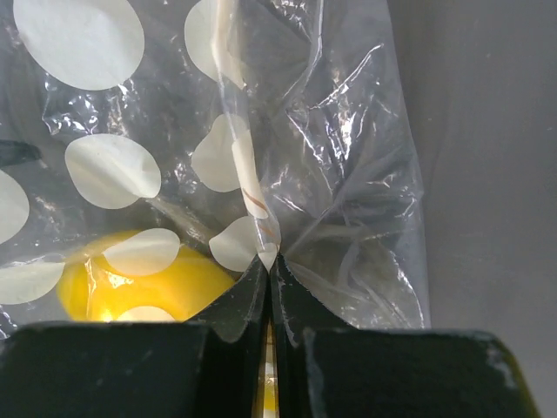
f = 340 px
What's the depth of the yellow fruit @ (130, 287) in this frame? Use cm. Digits only. 15.0
What's the depth of pixel (534, 22) in this frame? Use cm. Digits only. 9.8
What's the depth of pixel (291, 194) in this frame? Use cm. Digits only. 13.6
What's the depth of pixel (415, 259) in this frame? Use cm. Digits only. 13.4
What's the depth of pixel (14, 103) in this frame? Use cm. Digits only. 13.3
What's the depth of pixel (525, 338) in this frame? Use cm. Digits only. 13.2
Checking: how far is pixel (16, 152) from the yellow fruit @ (130, 287)? Use cm. Digits only. 7.2
